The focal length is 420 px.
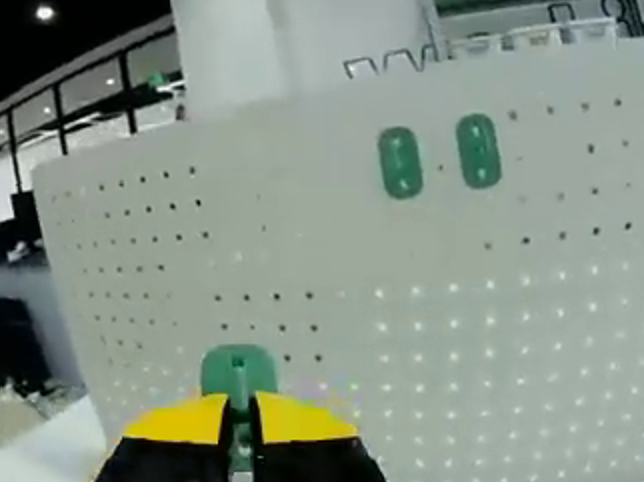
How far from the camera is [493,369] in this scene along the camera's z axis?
27.8 centimetres

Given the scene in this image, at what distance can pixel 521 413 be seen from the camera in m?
0.28

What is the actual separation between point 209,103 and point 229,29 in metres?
0.51

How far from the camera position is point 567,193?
0.24 metres

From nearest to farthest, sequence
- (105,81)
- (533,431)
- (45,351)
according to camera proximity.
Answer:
1. (533,431)
2. (45,351)
3. (105,81)

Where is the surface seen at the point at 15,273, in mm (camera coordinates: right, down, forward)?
(-1768, 234, 2000)

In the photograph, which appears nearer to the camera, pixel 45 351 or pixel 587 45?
pixel 587 45

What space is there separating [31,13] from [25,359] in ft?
9.95

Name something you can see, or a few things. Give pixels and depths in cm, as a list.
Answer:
- green hook assembly (237, 377): 12.5 cm

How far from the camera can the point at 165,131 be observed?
11.99 inches

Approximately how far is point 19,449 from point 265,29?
253.0 cm

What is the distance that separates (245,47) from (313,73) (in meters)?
0.48

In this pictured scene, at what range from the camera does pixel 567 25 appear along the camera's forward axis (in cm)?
164.9

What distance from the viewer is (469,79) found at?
0.24 metres

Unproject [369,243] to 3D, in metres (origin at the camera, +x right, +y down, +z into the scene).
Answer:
(0.031, 0.002, 0.282)

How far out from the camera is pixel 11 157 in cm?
412.9

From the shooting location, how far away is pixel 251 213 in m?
0.30

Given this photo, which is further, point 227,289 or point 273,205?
point 227,289
